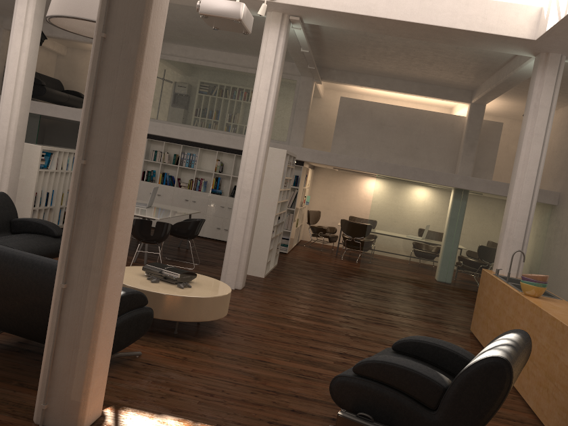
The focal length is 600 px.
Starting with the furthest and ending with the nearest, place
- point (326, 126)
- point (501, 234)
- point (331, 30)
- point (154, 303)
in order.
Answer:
point (326, 126) > point (331, 30) > point (501, 234) > point (154, 303)

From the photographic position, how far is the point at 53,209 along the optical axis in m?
13.1

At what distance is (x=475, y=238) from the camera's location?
16061 mm

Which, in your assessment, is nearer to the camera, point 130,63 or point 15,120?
point 130,63

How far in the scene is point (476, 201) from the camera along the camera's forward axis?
631 inches

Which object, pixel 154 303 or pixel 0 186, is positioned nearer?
pixel 154 303

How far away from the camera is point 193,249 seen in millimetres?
14681

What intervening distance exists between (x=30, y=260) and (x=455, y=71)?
11.6 meters

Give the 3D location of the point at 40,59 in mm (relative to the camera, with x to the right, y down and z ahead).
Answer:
(-8496, -5354, 20901)

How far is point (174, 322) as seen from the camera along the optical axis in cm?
811

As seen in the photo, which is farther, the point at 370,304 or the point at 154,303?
the point at 370,304

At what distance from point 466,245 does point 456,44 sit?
23.0 feet

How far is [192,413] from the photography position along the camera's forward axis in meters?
5.35

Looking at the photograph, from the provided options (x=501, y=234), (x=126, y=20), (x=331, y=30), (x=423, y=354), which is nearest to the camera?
(x=126, y=20)

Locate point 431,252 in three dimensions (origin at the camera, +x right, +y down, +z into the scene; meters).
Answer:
(3.98, 1.07, 16.22)

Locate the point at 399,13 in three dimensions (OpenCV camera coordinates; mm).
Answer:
(1856, -3206, 9616)

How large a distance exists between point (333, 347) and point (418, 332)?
2403 mm

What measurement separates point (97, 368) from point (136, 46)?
2.48 m

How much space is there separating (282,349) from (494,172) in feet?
48.2

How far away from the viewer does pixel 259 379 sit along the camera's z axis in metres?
6.50

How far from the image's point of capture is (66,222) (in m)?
4.55

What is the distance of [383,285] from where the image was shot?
14298 mm

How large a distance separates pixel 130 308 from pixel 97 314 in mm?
1497
